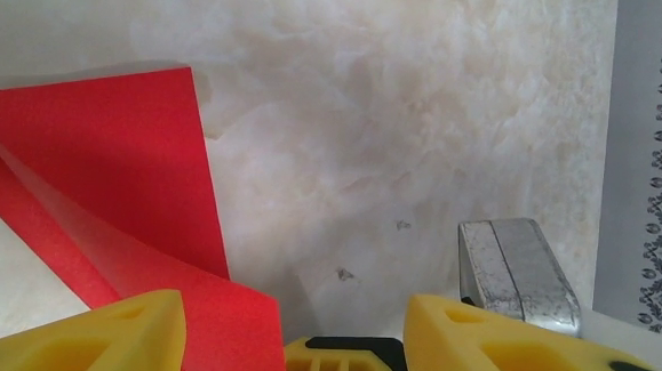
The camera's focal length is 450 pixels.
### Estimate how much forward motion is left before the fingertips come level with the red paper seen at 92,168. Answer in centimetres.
5.4 centimetres.

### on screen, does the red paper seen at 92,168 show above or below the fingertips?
Above.

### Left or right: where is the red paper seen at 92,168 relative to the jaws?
Left.

